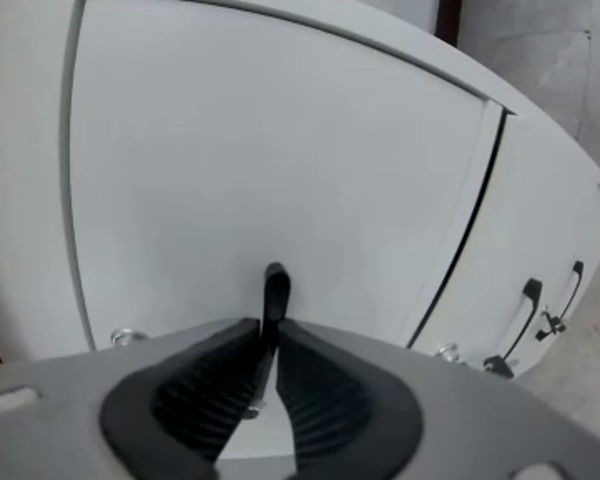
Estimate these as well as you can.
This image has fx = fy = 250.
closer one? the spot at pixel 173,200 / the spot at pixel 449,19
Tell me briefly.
It looks like the spot at pixel 173,200 is nearer.
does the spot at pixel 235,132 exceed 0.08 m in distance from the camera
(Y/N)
Y
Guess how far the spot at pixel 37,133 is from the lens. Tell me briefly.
The depth is 0.077 m.
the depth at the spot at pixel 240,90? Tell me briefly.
0.097 m or so.
